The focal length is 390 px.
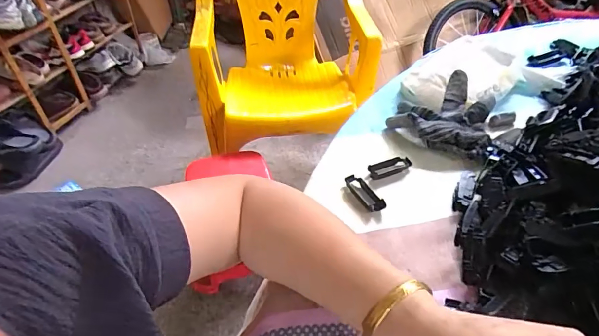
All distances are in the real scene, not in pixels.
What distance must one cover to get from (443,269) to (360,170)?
13.7 cm

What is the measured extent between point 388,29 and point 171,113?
122.8 cm

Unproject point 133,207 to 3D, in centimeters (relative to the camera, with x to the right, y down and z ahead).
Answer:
(-11.4, 2.7, 26.8)

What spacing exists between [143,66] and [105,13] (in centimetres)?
36.7

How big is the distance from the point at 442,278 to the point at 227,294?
0.96m

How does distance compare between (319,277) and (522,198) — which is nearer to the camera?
(319,277)

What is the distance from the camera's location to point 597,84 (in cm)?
47.3

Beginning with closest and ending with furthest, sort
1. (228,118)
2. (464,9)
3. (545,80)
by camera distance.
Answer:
(545,80), (228,118), (464,9)

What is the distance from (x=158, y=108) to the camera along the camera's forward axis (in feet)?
6.95

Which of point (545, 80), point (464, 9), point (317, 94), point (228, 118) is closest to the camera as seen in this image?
point (545, 80)

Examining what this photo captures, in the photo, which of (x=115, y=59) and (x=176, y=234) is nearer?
(x=176, y=234)

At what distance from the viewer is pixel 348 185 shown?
1.377 feet

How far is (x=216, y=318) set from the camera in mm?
1130

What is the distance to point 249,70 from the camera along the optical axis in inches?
59.26

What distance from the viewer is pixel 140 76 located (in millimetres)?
2398

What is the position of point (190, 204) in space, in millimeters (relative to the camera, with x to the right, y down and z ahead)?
(-94, 31, 335)

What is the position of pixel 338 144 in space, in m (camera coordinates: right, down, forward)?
(0.048, -0.029, 0.479)

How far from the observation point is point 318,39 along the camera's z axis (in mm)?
2244

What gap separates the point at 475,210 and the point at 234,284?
95.9 cm

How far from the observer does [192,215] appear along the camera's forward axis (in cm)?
33.2

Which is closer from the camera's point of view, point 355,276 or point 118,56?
point 355,276

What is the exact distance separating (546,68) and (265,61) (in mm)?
1176

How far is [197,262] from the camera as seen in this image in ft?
1.08
